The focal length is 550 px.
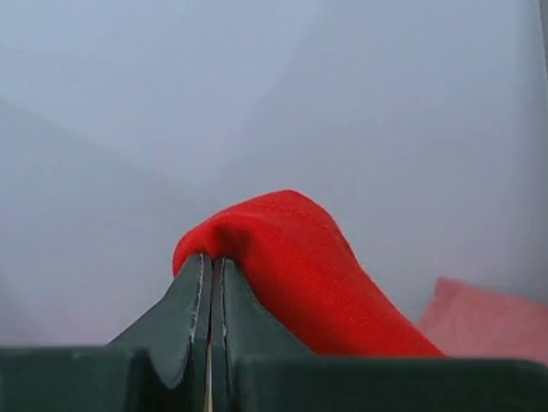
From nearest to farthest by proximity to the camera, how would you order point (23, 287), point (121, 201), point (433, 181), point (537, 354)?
point (537, 354)
point (433, 181)
point (121, 201)
point (23, 287)

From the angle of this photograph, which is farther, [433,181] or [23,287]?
[23,287]

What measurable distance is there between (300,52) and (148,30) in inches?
9.35

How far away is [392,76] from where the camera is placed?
823mm

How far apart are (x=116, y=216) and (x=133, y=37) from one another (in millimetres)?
329

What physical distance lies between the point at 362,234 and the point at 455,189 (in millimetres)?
163

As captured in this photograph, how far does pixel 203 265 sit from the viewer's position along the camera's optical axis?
0.13 m

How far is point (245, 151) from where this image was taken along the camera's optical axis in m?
0.91

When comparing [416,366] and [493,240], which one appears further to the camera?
[493,240]

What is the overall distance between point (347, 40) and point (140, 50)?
31.9cm

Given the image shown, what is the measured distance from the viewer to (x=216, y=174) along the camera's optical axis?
0.93 m

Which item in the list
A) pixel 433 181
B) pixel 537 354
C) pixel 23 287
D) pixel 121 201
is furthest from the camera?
pixel 23 287

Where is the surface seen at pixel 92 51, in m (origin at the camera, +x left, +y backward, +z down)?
(0.293, -0.860, -0.248)

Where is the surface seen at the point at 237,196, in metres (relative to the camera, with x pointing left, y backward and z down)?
(0.064, -0.943, -0.016)

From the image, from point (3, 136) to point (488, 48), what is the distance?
0.80 metres

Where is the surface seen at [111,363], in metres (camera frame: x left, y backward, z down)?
(0.011, -0.035, 0.010)

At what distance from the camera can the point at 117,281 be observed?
1.06 metres

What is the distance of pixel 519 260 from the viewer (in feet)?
3.03

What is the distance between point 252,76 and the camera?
849 millimetres

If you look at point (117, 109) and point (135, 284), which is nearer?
point (117, 109)

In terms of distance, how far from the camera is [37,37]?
859 mm

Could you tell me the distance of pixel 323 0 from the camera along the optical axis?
2.580 feet

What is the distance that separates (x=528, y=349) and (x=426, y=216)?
9.55 inches
